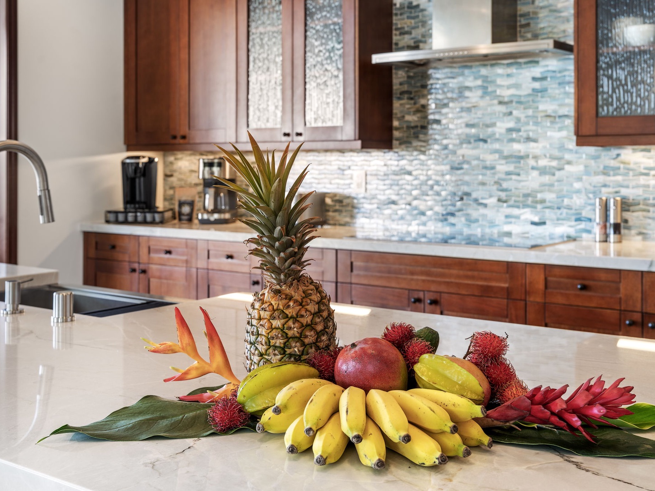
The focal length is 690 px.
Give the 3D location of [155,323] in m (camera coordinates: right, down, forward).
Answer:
(-0.43, 0.20, 1.75)

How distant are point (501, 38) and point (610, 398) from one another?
9.26ft

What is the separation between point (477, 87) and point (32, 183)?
8.58 feet

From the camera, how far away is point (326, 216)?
425 cm

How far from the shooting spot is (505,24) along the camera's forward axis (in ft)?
11.2

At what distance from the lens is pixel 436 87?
3.82 metres

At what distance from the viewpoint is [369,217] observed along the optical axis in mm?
4105

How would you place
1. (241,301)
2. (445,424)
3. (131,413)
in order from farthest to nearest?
(241,301), (131,413), (445,424)

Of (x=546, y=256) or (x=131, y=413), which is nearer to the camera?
(x=131, y=413)

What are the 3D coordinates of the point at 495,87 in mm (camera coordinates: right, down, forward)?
(880, -828, 3636)

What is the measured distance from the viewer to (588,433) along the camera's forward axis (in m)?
0.92

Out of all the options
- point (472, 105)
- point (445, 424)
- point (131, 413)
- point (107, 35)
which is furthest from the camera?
point (107, 35)

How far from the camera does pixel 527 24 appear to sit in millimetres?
3518

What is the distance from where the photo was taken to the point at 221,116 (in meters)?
4.24

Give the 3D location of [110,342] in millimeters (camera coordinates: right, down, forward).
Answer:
(-489, 218, 1565)

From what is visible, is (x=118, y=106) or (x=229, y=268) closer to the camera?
(x=229, y=268)

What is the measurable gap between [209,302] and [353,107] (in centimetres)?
194

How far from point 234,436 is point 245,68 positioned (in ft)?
11.3

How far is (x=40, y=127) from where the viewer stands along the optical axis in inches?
162

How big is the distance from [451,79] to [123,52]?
2.23m

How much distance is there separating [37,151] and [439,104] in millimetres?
2378

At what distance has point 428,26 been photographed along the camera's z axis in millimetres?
3820

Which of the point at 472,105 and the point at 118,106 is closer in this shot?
the point at 472,105
